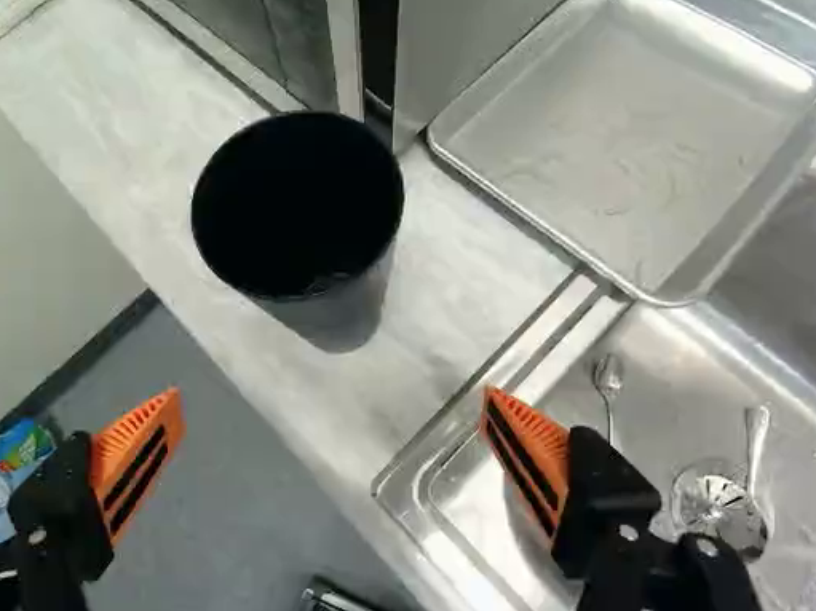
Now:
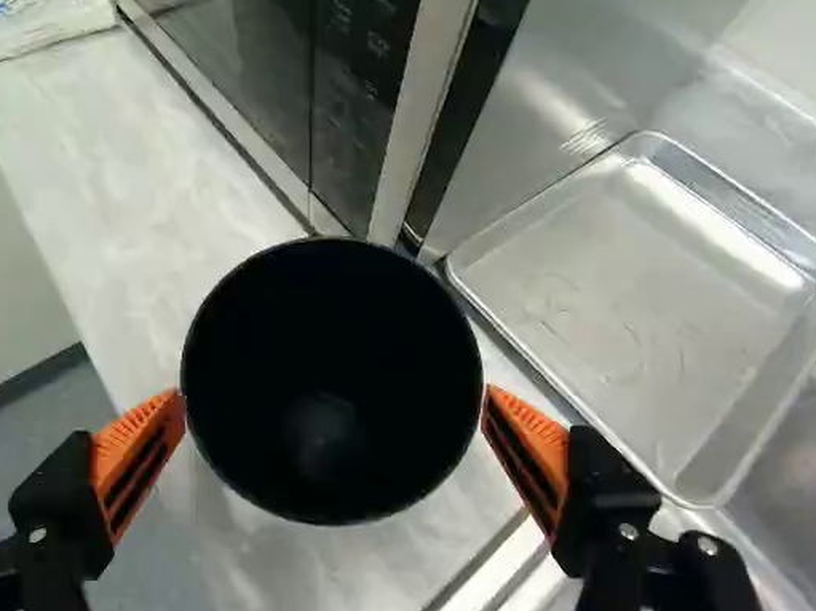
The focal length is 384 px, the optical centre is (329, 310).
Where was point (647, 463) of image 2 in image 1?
[634, 281]
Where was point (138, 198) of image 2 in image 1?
[145, 139]
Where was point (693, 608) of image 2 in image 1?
on the gripper
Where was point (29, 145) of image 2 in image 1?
[43, 114]
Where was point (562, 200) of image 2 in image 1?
[548, 44]
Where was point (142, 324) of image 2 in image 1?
[177, 246]
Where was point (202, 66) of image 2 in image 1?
out of view
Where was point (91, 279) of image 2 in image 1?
[127, 218]
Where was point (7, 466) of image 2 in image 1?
[110, 409]
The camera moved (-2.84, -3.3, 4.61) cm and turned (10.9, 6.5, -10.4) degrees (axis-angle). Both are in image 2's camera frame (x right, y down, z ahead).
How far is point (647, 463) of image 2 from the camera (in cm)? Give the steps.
In image 1: (634, 281)
Lens distortion: small
Corrected for the turn = (634, 281) rotated by (-10.9, -6.5, 10.4) degrees = (567, 402)
Disparity in x = 567 - 647 = -80 px
Pixels from centre = 567 - 329 = 238 px
Depth = (focal length * move right - pixels from centre * move ahead) / disparity = (384 * (-2.84) - 238 * 4.61) / (-80) = (-1090.56 - 1097.18) / (-80) = -2187.74 / (-80) = 27.3 cm
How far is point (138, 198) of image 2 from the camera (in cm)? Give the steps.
In image 1: (145, 139)
Lens distortion: small
Corrected for the turn = (145, 139) rotated by (-10.9, -6.5, 10.4) degrees = (132, 180)
Disparity in y = 180 - 198 = -18 px
Pixels from centre = 180 - 310 = -130 px
Depth = (focal length * move down - pixels from centre * move ahead) / disparity = (384 * (-3.3) - (-130) * 4.61) / (-18) = (-1267.2 - (-599.3)) / (-18) = -667.9 / (-18) = 37.1 cm
